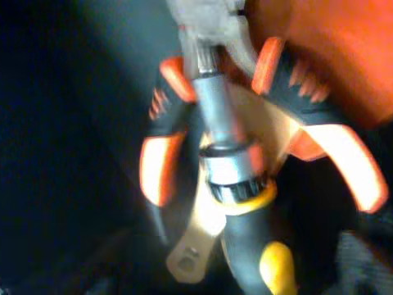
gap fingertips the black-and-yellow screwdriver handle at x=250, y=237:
0.009 m
